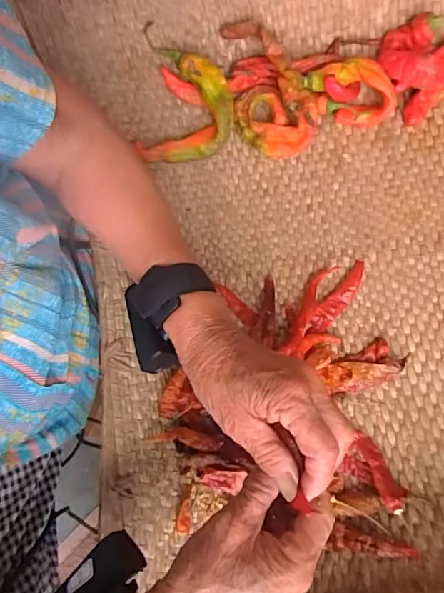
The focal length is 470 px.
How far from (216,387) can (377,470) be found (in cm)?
19.5

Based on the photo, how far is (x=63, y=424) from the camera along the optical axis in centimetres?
45.6

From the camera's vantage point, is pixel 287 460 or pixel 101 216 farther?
pixel 101 216

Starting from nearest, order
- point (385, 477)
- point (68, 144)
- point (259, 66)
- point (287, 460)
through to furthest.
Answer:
point (287, 460)
point (68, 144)
point (385, 477)
point (259, 66)

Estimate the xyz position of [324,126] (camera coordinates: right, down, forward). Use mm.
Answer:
(107, -177, 494)

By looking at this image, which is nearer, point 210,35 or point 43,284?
point 43,284

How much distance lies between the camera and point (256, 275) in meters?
0.461

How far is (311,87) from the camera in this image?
1.533 feet

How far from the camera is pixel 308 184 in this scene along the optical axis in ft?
1.580

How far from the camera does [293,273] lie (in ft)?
1.517

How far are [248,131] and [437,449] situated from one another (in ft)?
1.149

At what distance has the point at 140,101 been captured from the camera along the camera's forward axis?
18.93 inches

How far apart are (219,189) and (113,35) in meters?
0.183

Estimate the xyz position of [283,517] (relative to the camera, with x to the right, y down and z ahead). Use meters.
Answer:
(0.043, 0.155, 0.333)

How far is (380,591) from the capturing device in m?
0.367

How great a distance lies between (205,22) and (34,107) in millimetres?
280

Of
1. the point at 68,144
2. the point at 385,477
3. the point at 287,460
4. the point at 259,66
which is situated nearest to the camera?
the point at 287,460

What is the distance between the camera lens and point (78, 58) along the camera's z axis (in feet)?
1.519

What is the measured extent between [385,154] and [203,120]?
18.9 centimetres

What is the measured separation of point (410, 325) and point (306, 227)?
0.446 ft

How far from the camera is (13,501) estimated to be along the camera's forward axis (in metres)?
0.422

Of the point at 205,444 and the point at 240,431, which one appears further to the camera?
the point at 205,444

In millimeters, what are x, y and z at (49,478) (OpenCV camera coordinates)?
(-169, 178, 464)
